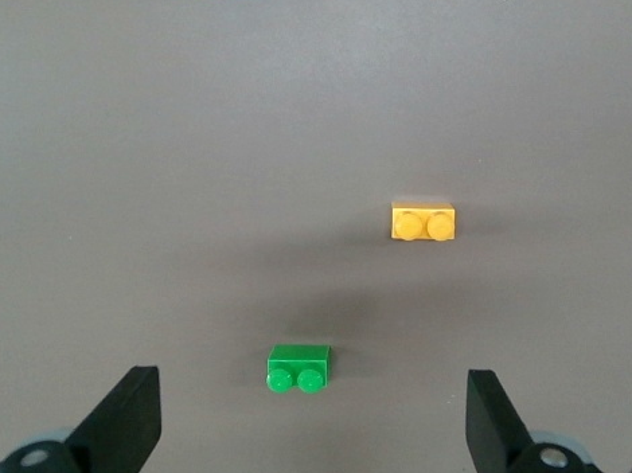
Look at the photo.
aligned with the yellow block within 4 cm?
No.
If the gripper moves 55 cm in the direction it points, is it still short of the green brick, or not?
No.
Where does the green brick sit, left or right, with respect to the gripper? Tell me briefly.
Going by the photo, left.
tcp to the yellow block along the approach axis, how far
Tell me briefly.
Roughly 35.0 cm.
